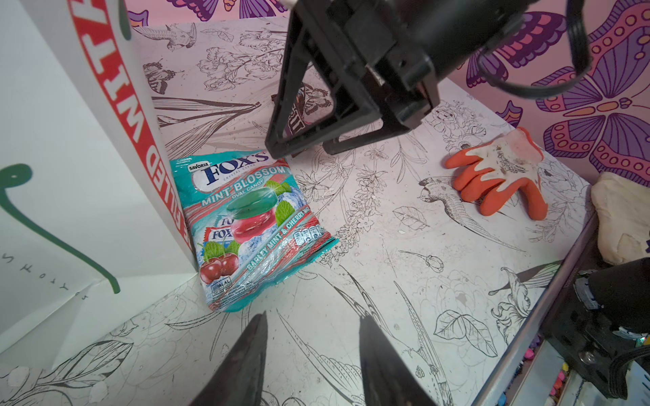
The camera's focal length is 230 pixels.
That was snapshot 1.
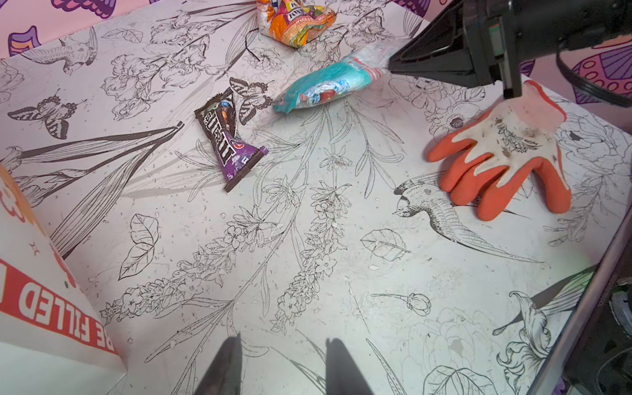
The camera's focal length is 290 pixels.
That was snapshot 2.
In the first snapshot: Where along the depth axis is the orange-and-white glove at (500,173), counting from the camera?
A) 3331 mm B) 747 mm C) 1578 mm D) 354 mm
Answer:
D
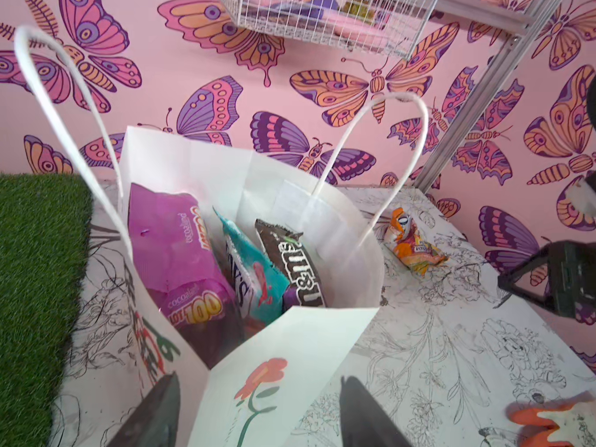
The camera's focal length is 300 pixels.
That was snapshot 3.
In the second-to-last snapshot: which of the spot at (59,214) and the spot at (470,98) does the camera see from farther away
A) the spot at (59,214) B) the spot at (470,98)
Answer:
B
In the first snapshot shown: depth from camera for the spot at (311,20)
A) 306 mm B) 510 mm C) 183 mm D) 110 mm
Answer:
D
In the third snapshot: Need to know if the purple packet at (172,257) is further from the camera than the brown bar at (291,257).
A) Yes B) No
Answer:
B
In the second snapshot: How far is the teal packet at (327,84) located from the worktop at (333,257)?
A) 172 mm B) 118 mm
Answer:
A
